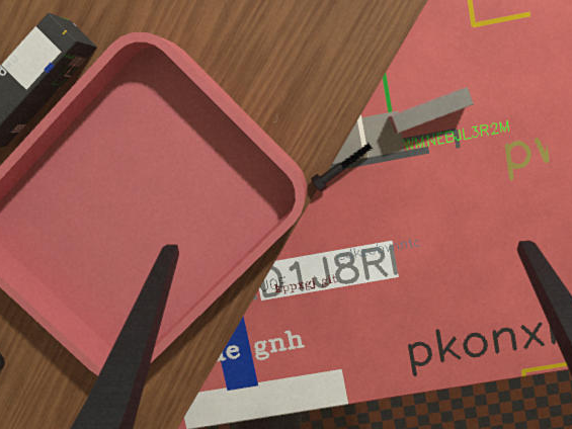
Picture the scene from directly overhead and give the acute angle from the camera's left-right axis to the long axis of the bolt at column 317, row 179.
37°

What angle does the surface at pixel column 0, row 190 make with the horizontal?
89°

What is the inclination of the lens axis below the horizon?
78°

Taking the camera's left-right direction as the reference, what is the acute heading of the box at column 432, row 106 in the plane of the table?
21°

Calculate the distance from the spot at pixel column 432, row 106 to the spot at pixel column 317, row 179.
4.2 inches

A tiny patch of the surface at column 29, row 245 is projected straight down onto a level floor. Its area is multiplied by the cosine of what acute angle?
0°

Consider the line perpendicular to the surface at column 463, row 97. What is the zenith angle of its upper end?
0°

